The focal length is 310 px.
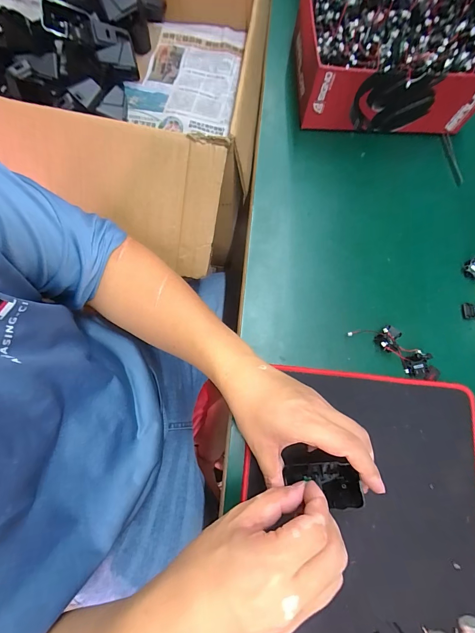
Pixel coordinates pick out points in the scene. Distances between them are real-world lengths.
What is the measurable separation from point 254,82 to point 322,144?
123mm

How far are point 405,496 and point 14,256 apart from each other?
0.449 metres

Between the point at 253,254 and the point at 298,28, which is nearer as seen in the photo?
the point at 253,254

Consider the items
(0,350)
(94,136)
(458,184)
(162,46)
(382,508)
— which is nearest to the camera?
(0,350)

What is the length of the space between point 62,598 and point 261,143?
0.553 metres

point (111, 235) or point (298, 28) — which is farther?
point (298, 28)

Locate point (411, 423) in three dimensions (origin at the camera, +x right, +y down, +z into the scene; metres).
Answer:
(0.201, 0.122, 0.352)

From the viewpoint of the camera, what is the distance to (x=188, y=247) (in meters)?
0.438

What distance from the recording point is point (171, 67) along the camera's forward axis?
0.532 m

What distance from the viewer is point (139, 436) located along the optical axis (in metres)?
0.401

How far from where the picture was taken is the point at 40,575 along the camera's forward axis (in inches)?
10.40

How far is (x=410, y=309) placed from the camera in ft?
1.284

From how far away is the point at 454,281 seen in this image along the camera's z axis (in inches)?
15.62

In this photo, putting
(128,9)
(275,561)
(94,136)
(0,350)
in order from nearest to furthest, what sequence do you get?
(275,561)
(0,350)
(94,136)
(128,9)

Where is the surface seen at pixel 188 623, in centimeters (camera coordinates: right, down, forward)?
(-3.4, 21.3, 21.9)

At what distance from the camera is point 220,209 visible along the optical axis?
507mm

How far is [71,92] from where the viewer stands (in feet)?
1.480

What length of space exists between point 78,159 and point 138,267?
6.76 inches

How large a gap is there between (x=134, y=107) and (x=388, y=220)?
17.98 inches

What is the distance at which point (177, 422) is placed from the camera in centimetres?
50.4

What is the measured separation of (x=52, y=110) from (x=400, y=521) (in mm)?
608

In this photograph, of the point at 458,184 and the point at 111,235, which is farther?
the point at 458,184

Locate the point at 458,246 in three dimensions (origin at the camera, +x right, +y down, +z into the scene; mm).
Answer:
(299, -96, 408)
